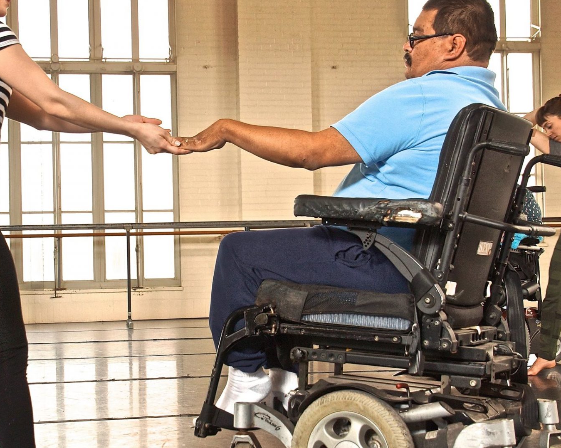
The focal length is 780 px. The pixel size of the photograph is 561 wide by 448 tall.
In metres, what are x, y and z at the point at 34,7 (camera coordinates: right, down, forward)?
(-2.61, -2.30, 8.24)

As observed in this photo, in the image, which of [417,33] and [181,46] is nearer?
[417,33]

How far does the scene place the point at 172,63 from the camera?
8297mm

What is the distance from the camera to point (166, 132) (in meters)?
2.14

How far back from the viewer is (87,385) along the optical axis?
3.80 metres

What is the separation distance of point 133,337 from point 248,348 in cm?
447

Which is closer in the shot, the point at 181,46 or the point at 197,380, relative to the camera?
the point at 197,380

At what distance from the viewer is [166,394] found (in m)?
3.51

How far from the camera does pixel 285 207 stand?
8.03 meters

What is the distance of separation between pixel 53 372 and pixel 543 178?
6.15m

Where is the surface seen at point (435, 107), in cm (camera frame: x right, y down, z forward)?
(37, -28, 184)

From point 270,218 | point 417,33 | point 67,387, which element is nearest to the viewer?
point 417,33

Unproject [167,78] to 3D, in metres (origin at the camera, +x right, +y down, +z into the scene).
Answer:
(-1.21, -1.57, 8.35)

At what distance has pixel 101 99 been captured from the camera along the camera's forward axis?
829 cm

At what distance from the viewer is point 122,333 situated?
21.6 feet

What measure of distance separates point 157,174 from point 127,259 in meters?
1.13

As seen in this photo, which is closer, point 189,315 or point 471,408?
point 471,408

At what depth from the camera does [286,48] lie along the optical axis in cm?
808

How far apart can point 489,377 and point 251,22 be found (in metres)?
6.83

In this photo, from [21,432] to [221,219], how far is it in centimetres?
652

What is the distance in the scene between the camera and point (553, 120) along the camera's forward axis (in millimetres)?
4007

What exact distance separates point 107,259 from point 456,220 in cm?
692

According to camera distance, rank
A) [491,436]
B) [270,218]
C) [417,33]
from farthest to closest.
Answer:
[270,218], [417,33], [491,436]
